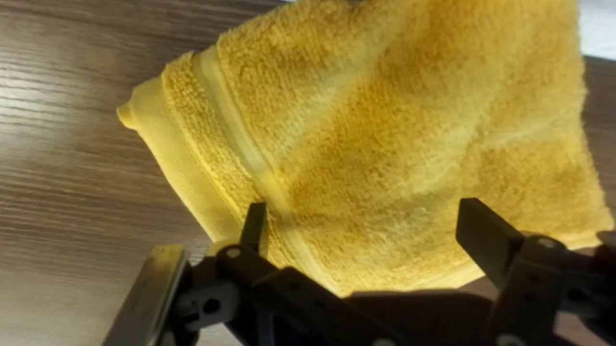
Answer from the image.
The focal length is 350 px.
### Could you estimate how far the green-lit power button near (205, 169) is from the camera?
No green-lit power button visible.

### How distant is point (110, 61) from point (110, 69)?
4 millimetres.

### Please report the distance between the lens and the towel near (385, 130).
143 millimetres.

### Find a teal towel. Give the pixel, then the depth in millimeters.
Teal towel not found.

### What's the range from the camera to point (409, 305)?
88 millimetres.

